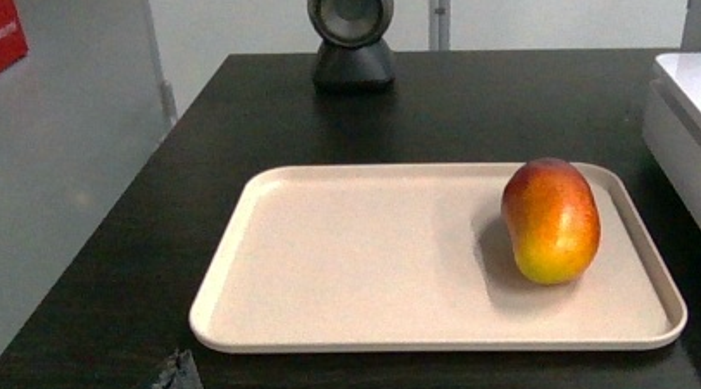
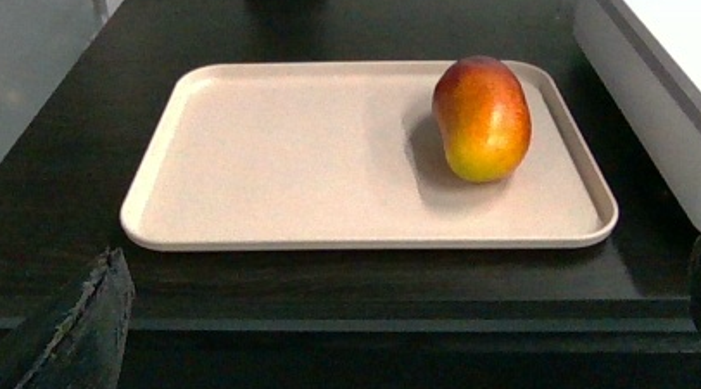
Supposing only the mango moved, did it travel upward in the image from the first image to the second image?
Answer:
yes
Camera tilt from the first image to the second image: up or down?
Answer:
down
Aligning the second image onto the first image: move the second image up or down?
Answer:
down
